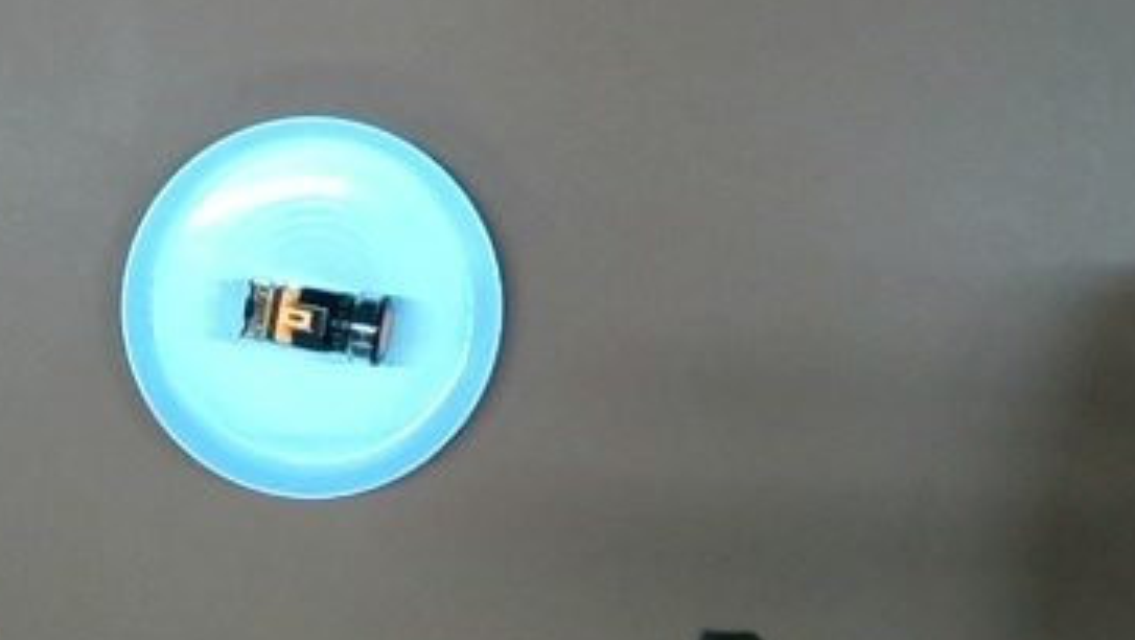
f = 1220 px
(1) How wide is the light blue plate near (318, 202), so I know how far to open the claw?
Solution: 18.6 cm
